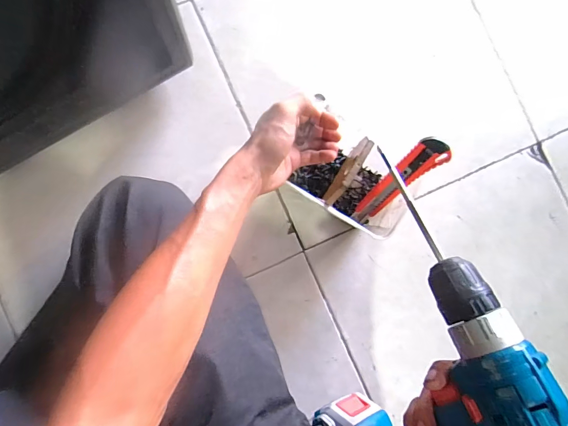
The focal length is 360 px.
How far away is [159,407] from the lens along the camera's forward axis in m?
0.259

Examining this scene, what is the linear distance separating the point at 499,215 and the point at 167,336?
50.9cm

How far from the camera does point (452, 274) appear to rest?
0.944 ft

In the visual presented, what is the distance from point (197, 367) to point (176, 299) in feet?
0.286

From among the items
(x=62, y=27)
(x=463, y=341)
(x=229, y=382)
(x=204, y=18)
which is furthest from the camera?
(x=204, y=18)

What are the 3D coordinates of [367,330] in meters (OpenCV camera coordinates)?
(0.119, 0.169, 0.511)

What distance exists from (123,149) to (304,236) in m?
0.279

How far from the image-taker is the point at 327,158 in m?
0.409

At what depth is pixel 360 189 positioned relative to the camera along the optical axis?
0.518 metres

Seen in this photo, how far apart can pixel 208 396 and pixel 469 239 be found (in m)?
0.433

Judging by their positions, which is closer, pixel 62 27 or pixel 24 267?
pixel 62 27

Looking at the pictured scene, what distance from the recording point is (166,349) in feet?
0.860

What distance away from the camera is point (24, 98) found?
0.429 m

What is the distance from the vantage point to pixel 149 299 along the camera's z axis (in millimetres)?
265

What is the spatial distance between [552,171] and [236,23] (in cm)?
52.2

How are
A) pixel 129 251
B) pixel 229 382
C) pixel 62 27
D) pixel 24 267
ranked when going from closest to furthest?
pixel 229 382 → pixel 129 251 → pixel 62 27 → pixel 24 267

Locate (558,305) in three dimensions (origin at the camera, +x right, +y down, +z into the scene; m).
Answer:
(0.408, 0.138, 0.539)

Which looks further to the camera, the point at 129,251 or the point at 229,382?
the point at 129,251

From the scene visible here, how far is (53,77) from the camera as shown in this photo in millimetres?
434

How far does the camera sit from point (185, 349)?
281 mm

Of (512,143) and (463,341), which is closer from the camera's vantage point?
(463,341)

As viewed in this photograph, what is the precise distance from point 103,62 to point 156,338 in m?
0.363

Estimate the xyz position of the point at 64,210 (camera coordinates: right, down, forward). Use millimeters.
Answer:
(-299, -2, 483)
